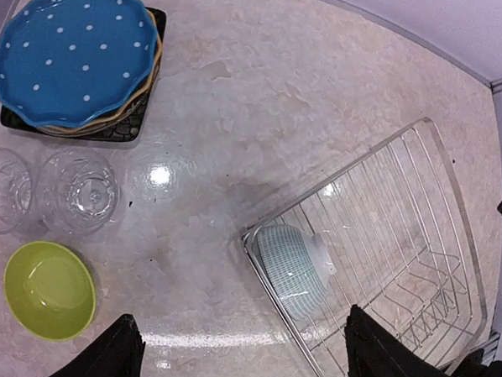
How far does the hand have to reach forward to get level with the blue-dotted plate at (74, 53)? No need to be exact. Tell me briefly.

0.26 metres.

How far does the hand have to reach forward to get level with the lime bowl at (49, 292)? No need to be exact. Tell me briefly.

0.14 metres.

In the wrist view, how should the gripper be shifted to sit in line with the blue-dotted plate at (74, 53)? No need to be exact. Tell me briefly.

That's 0.19 metres left and 0.10 metres up.

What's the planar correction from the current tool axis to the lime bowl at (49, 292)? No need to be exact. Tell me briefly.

Move the gripper 0.23 metres left and 0.16 metres down.

